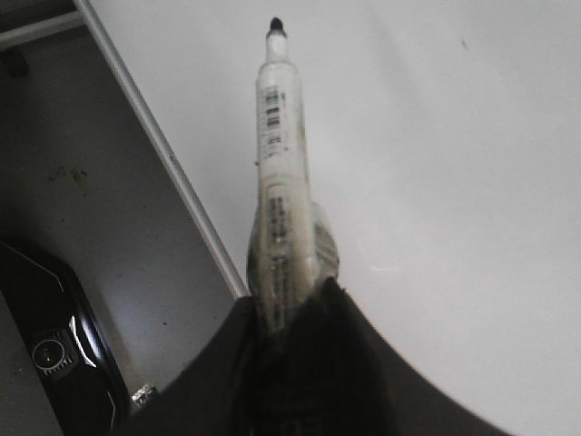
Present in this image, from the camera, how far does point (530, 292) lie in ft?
0.78

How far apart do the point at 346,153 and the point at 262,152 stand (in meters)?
0.16

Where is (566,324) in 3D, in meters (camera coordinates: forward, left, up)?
(0.230, -0.142, -0.060)

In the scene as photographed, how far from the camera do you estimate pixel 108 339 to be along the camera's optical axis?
3.195 ft

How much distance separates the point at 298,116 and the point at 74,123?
1055 mm

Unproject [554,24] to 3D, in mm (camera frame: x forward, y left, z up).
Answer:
(206, -122, 84)

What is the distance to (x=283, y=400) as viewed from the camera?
0.227 ft

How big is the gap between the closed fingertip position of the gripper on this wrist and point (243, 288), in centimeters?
26.4

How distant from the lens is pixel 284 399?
0.07m

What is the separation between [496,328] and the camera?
0.25m

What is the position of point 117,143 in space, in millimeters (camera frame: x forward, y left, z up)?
(1071, 405, 154)

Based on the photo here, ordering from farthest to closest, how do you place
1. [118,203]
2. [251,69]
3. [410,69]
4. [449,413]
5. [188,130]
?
[118,203], [188,130], [251,69], [410,69], [449,413]

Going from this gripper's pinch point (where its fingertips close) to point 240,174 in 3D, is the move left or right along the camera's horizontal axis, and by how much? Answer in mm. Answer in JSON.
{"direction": "left", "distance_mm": 40}

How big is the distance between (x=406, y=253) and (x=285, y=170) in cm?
17.0

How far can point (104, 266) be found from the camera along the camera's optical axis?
1003mm

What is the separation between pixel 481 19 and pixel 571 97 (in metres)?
0.06

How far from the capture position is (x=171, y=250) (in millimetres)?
1048

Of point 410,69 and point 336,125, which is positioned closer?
point 410,69

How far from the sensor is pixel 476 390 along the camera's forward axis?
26.7 centimetres

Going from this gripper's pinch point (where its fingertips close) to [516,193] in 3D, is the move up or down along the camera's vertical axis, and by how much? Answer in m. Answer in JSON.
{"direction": "up", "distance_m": 0.039}

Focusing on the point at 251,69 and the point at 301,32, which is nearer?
the point at 301,32

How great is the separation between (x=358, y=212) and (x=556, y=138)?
0.385 ft

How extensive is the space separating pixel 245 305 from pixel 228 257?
272mm

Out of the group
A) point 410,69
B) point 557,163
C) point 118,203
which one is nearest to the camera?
point 557,163

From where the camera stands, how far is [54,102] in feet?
3.47

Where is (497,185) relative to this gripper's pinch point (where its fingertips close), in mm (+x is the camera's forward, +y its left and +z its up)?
(119, -107, 43)
